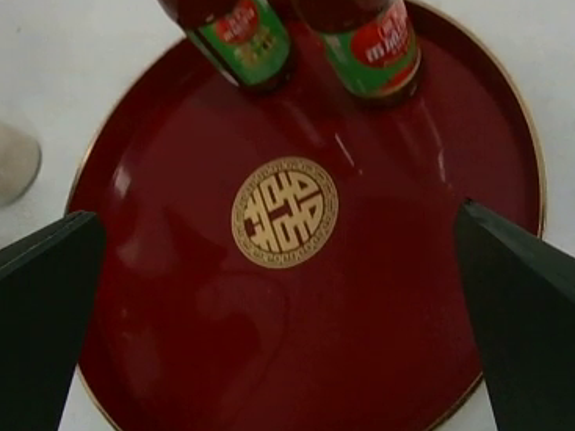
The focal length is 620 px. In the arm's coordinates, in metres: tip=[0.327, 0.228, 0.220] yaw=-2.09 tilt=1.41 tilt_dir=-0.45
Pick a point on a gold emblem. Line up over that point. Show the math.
Gold emblem: pixel (285, 207)
Going straight down, the gripper lands at: (442, 361)
Error right in the picture ≈ -0.084 m
Error up in the picture ≈ 0.096 m
Picture right, in the arm's axes = (cos(yaw), sin(yaw)) = (cos(-2.09), sin(-2.09)) = (-0.496, -0.868)
Picture up, in the arm's axes = (-sin(yaw), cos(yaw)) = (0.868, -0.496)
Move = error right * picture right + error up * picture up = -0.084 * (-0.496, -0.868) + 0.096 * (0.868, -0.496) = (0.125, 0.025) m
Goal = tip + move = (0.327, 0.228) + (0.125, 0.025) = (0.452, 0.253) m
Length of the move = sqrt(0.125^2 + 0.025^2) = 0.127 m
Lined up before the move (within 0.02 m)? 0.127 >= 0.02, so no
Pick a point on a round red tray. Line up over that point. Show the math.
Round red tray: pixel (279, 339)
Going straight down, the gripper lands at: (442, 361)
Error right in the picture ≈ -0.089 m
Error up in the picture ≈ 0.018 m
Picture right, in the arm's axes = (cos(yaw), sin(yaw)) = (cos(-2.09), sin(-2.09)) = (-0.496, -0.868)
Picture up, in the arm's axes = (-sin(yaw), cos(yaw)) = (0.868, -0.496)
Move = error right * picture right + error up * picture up = -0.089 * (-0.496, -0.868) + 0.018 * (0.868, -0.496) = (0.060, 0.068) m
Goal = tip + move = (0.327, 0.228) + (0.060, 0.068) = (0.387, 0.296) m
Length of the move = sqrt(0.060^2 + 0.068^2) = 0.091 m
Lined up before the move (within 0.02 m)? 0.091 >= 0.02, so no
